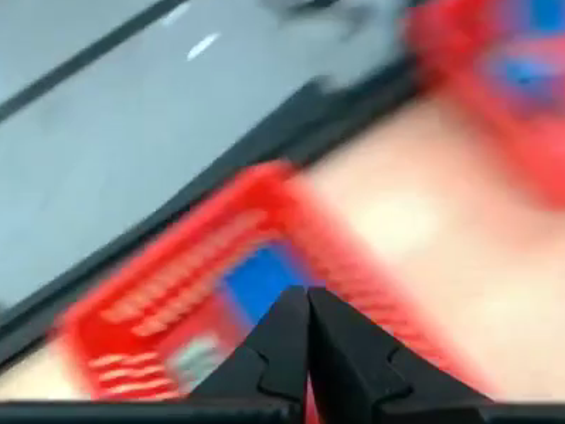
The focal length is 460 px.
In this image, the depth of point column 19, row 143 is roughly 118 centimetres.
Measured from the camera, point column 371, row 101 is 24 centimetres away.
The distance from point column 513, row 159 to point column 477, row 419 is 22 centimetres.
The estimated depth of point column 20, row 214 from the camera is 110 centimetres.
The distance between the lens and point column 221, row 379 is 6 centimetres.
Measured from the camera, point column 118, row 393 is 18 centimetres away.
